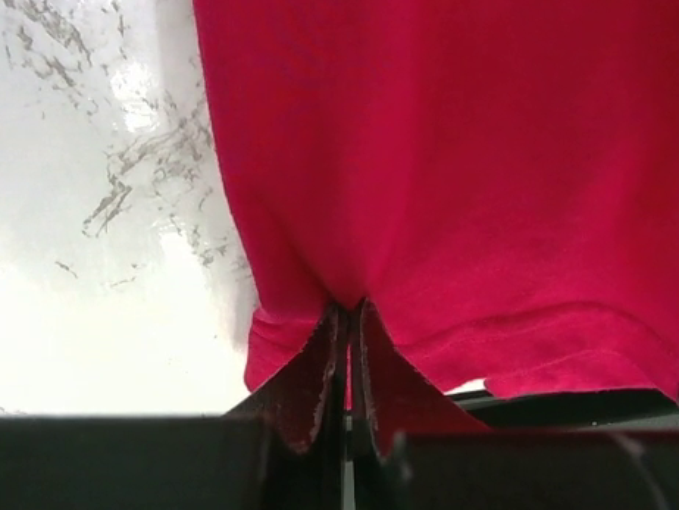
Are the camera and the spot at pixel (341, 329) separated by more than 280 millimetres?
No.

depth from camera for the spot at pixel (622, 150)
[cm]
14.1 centimetres.

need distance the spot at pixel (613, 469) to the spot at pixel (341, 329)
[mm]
94 millimetres.

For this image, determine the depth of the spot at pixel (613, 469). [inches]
1.2 inches.

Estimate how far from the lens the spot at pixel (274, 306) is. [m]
0.160 metres.

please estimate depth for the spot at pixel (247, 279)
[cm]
16.0 centimetres.

